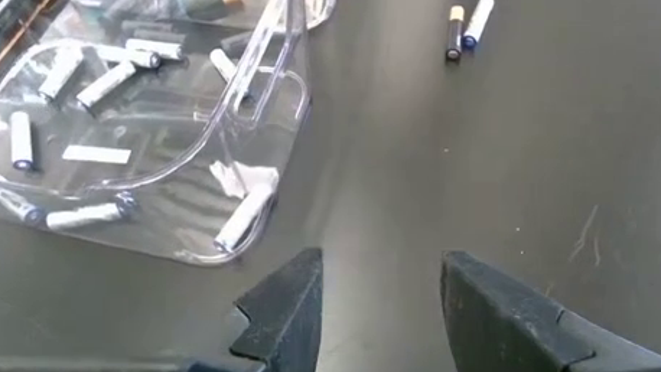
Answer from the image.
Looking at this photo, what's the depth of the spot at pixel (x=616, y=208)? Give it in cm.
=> 24.4cm.
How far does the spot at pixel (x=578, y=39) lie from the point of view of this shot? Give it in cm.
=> 30.9cm.
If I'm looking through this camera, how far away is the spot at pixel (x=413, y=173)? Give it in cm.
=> 26.8cm.
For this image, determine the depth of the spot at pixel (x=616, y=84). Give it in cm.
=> 28.6cm.
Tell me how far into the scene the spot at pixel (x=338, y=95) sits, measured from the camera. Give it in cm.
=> 30.6cm.
